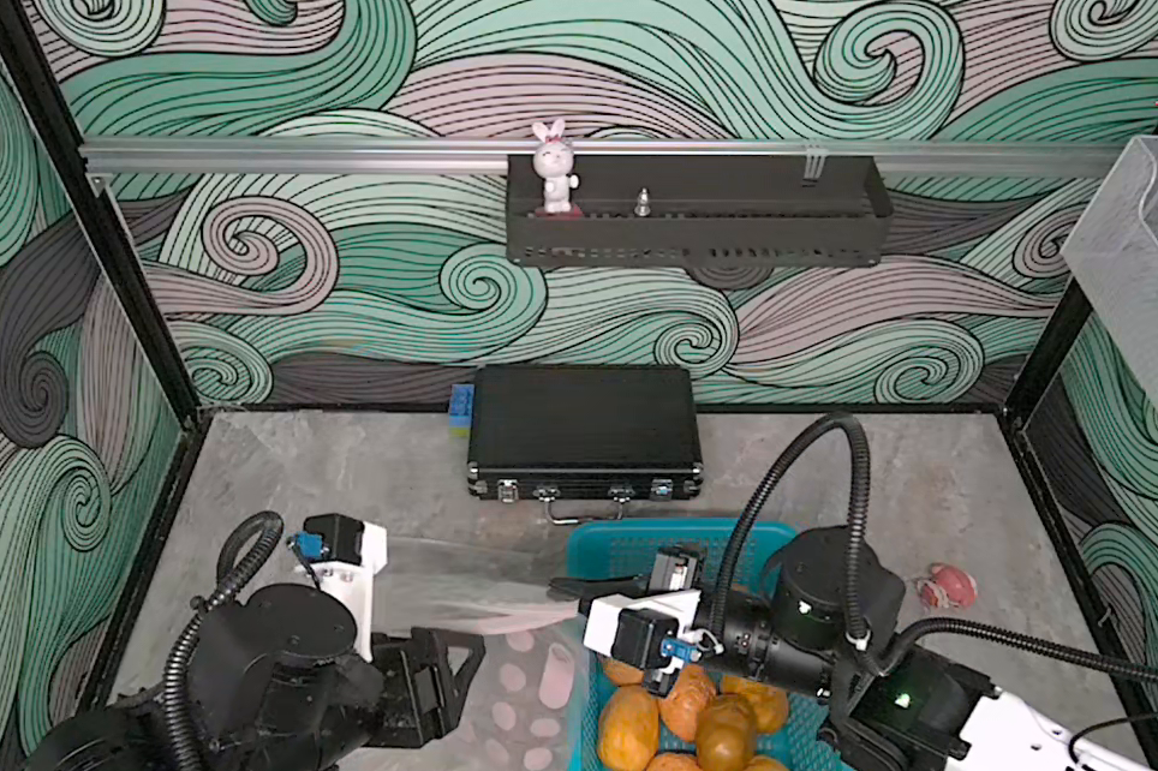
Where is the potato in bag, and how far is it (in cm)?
(724, 737), 82.8 cm
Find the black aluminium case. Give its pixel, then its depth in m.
(521, 416), 1.166 m
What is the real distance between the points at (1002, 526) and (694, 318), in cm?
47.8
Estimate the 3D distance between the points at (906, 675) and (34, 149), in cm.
98.9
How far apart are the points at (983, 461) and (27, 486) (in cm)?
116.5
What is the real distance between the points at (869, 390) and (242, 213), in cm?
88.0
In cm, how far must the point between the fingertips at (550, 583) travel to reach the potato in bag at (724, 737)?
30.8
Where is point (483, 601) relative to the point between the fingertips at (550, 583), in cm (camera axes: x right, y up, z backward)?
-4.8, -1.3, -0.1
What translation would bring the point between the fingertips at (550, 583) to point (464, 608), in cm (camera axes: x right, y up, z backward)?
-6.2, -1.8, 0.2
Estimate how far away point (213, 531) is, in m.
1.112
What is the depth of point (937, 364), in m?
1.231
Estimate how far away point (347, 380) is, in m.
1.238
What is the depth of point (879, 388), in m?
1.261
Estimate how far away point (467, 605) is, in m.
0.626
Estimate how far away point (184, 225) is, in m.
1.062
